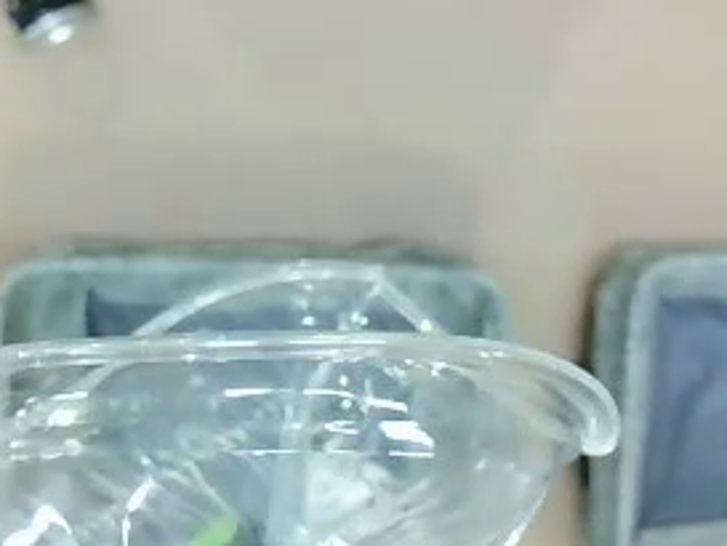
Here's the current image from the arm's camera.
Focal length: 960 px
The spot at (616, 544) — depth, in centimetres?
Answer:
57.2 centimetres.
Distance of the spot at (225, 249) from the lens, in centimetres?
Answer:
57.9 centimetres.
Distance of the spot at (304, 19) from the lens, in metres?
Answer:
0.581 metres.
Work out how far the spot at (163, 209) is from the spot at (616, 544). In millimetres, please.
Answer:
345 millimetres.
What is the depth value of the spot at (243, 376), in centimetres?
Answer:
12.0 centimetres.
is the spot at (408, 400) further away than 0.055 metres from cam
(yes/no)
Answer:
Yes.
